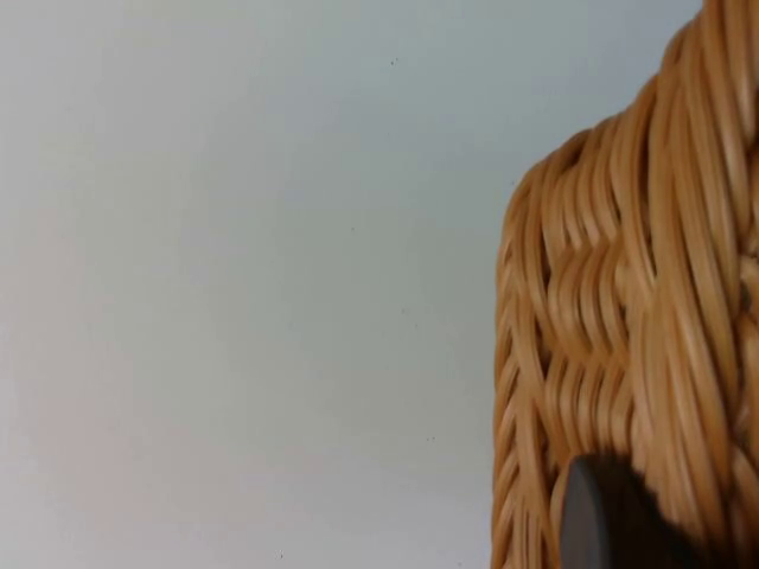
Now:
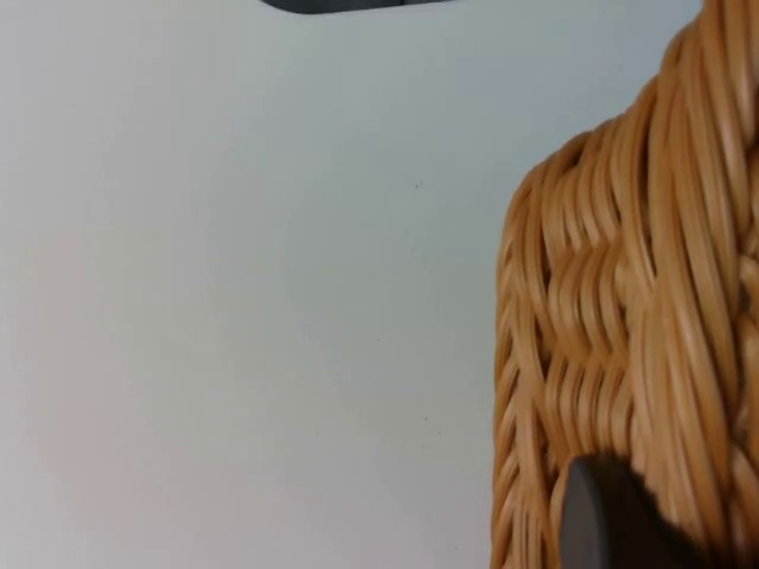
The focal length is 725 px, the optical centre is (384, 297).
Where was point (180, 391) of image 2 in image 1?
[143, 285]
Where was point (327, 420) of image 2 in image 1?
[299, 314]
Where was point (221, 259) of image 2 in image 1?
[179, 144]
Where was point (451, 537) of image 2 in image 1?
[426, 428]
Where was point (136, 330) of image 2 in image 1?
[92, 220]
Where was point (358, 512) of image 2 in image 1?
[332, 405]
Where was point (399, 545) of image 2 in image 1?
[374, 437]
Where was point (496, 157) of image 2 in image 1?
[475, 33]
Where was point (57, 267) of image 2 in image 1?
[2, 152]
